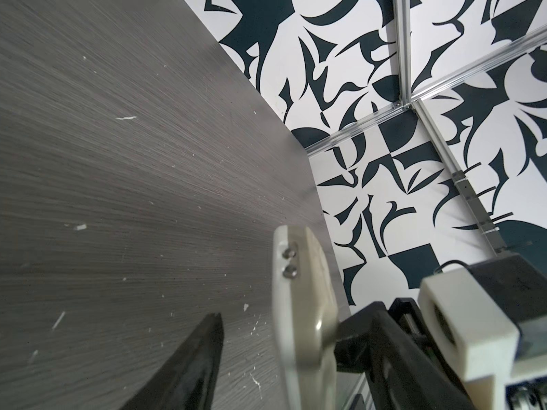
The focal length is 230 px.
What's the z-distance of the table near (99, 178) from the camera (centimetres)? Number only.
20.4
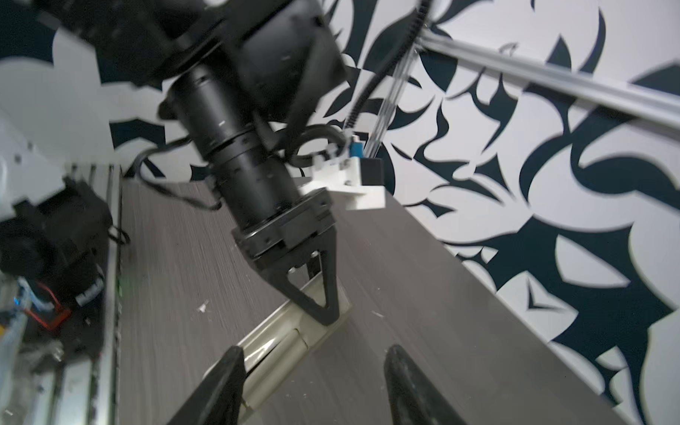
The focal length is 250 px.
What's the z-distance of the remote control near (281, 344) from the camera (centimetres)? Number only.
19.3
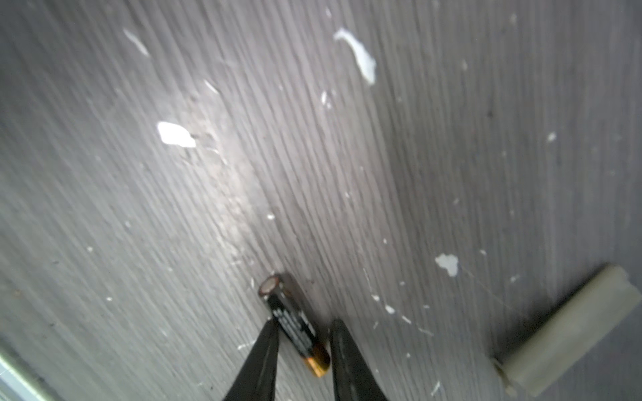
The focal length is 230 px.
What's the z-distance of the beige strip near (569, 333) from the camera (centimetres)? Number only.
8.8
